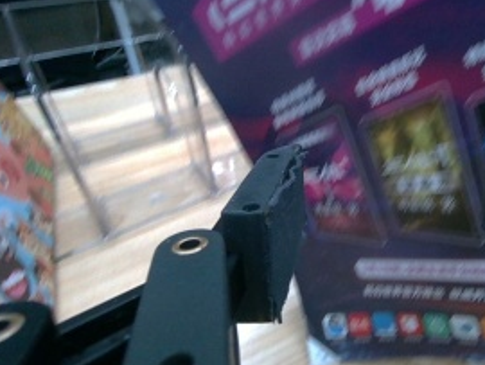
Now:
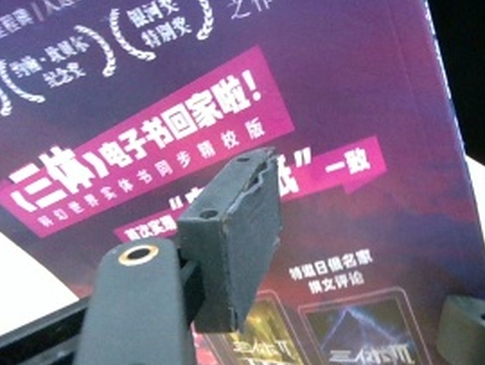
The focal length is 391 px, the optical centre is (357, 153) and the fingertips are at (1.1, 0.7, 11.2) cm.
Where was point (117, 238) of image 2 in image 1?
[290, 57]
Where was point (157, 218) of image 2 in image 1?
[335, 21]
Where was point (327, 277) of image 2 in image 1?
out of view
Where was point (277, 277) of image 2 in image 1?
[451, 69]
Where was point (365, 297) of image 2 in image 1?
out of view
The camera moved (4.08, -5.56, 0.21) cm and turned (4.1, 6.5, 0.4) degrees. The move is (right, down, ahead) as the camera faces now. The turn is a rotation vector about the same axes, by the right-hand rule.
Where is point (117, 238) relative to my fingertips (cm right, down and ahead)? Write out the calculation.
In image 1: (290, 57)
Lens distortion: small
Corrected for the turn = (290, 57) rotated by (-4.1, -6.5, -0.4) degrees = (244, 85)
Shift in y = 85 − 238 = -153 px
Pixels from centre = 85 − 153 = -68 px
Depth = (focal length × move down − pixels from centre × move ahead) ÷ shift = (391 × (-5.56) − (-68) × 0.21) ÷ (-153) = (-2173.96 − (-14.28)) ÷ (-153) = -2159.68 ÷ (-153) = 14.1 cm
Right of the camera = (x − centre x) × depth ÷ focal length = (117 − 357) × 14.1 ÷ 391 = -8.7 cm
Down from the camera = (y − centre y) × depth ÷ focal length = (238 − 153) × 14.1 ÷ 391 = 3.1 cm
From the fingertips = (right, down, depth) − fingertips = (-8.7, 3.1, 14.1) − (1.1, 0.7, 11.2) = (-9.8, 2.4, 2.9) cm
Would closing now pinch that exact spot? no
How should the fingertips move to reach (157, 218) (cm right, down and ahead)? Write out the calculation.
In image 1: (335, 21)
Lens distortion: small
Corrected for the turn = (335, 21) rotated by (-4.1, -6.5, -0.4) degrees = (290, 50)
Shift in y = 50 − 218 = -168 px
Pixels from centre = 50 − 153 = -103 px
Depth = (focal length × move down − pixels from centre × move ahead) ÷ shift = (391 × (-5.56) − (-103) × 0.21) ÷ (-168) = (-2173.96 − (-21.63)) ÷ (-168) = -2152.33 ÷ (-168) = 12.8 cm
Right of the camera = (x − centre x) × depth ÷ focal length = (157 − 357) × 12.8 ÷ 391 = -6.5 cm
Down from the camera = (y − centre y) × depth ÷ focal length = (218 − 153) × 12.8 ÷ 391 = 2.1 cm
From the fingertips = (right, down, depth) − fingertips = (-6.5, 2.1, 12.8) − (1.1, 0.7, 11.2) = (-7.6, 1.4, 1.6) cm
Would closing now pinch that exact spot? no
